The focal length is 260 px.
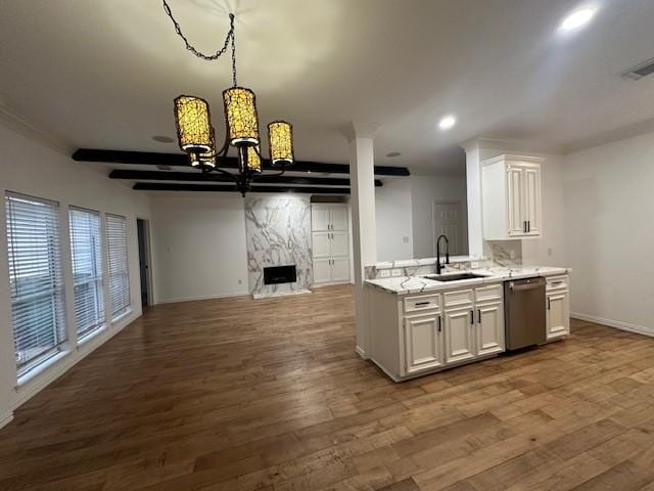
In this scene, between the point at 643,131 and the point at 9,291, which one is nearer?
the point at 9,291

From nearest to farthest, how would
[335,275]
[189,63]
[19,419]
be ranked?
[189,63] → [19,419] → [335,275]

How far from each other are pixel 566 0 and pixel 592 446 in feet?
8.85

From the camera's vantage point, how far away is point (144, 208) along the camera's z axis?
228 inches

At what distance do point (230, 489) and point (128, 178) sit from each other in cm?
471

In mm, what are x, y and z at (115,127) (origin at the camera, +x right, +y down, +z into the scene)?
(-2327, -1301, 2902)

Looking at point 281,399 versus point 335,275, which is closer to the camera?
point 281,399

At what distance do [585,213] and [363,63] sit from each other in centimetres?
419

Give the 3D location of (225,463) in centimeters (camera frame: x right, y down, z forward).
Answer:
(-65, 140, 169)

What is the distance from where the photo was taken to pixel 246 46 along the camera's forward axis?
172 centimetres

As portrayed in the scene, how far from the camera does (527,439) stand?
5.88 feet

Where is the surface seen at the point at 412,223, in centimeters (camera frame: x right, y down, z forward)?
(191, -49, 590)

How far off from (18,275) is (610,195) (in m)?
7.08

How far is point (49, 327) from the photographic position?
297cm

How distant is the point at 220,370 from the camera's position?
9.61 feet

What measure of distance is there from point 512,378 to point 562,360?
32.2 inches

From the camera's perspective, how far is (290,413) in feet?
7.07

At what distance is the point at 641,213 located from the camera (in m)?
3.39

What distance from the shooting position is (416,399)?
7.47ft

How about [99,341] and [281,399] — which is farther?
[99,341]

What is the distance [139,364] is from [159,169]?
305cm

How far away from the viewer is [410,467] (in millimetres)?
1609

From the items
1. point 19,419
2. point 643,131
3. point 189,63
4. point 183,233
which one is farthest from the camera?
point 183,233
